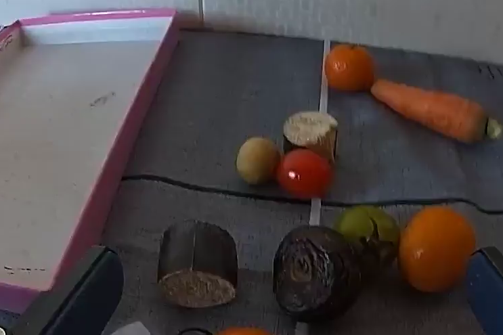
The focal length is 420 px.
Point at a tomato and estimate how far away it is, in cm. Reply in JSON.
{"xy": [304, 172], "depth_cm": 22.1}
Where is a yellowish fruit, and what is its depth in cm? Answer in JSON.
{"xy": [258, 159], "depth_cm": 22.8}
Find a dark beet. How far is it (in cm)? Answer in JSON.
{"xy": [316, 273], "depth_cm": 16.1}
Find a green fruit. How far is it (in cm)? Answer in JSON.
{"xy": [365, 223], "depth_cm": 18.0}
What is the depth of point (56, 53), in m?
0.359
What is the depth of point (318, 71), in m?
0.345
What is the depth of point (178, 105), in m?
0.295
